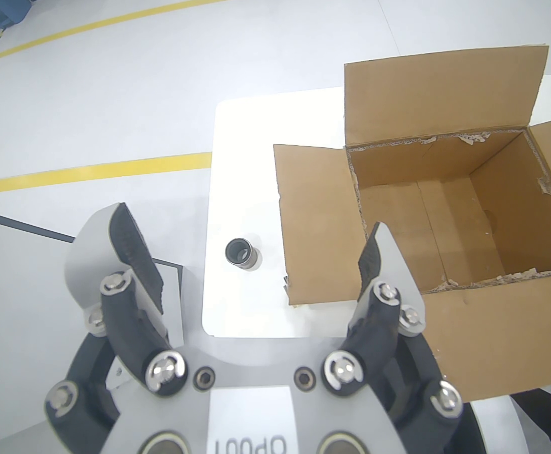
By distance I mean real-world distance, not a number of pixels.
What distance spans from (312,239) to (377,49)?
1.684 meters

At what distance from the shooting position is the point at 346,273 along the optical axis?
0.319 meters

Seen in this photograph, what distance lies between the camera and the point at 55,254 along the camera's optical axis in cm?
46.4

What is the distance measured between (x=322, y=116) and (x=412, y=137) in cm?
27.4

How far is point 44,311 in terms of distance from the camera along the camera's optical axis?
41.9 cm

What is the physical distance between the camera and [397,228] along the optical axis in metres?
0.502

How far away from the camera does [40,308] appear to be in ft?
1.354

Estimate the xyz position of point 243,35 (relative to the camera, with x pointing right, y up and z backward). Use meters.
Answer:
(-0.221, 1.332, -1.547)

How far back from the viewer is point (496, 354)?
0.872 feet

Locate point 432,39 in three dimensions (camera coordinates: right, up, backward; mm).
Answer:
(1000, 1184, -1421)

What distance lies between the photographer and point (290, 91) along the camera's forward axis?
1.385m

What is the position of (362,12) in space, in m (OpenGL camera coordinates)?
(0.609, 1.476, -1.531)

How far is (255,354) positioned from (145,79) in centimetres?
178.7

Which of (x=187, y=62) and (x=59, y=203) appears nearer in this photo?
(x=59, y=203)

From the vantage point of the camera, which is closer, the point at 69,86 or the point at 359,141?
the point at 359,141

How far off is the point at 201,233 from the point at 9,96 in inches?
80.95

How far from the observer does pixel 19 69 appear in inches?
64.41

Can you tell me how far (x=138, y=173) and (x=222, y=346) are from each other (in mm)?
1005

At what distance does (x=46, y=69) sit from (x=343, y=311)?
265.3 centimetres

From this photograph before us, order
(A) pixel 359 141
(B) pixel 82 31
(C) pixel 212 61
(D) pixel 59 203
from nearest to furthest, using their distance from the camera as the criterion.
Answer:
1. (A) pixel 359 141
2. (D) pixel 59 203
3. (C) pixel 212 61
4. (B) pixel 82 31

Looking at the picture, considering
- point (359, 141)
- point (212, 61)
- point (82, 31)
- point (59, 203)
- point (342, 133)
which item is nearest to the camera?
point (359, 141)

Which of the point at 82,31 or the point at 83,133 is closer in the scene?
the point at 83,133

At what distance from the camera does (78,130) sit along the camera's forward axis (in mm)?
1393
